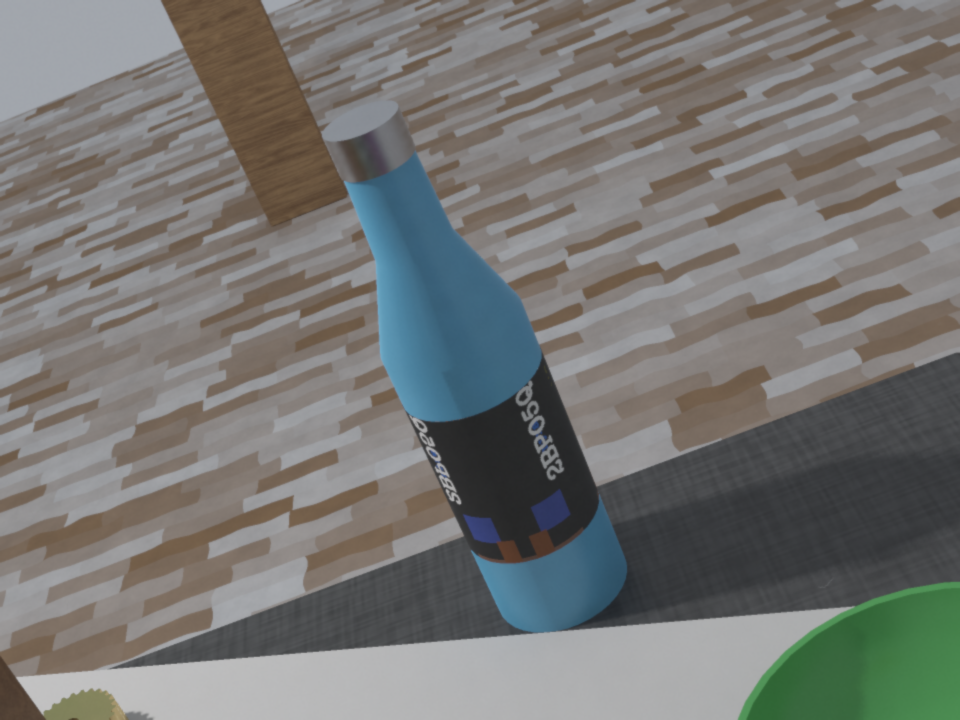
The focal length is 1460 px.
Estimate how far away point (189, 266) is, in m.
3.249
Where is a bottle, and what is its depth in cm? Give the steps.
Position in the image: (477, 389)
Edges: (398, 394), (535, 338)
Span in the image = √((535 - 398)² + (394 - 338)²) = 148 px
Real span ≈ 5.8 cm
Depth = focal length · real span / span in the image = 1460 · 5.8 / 148 = 57.2 cm
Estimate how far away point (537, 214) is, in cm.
283.7
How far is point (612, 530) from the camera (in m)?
0.627
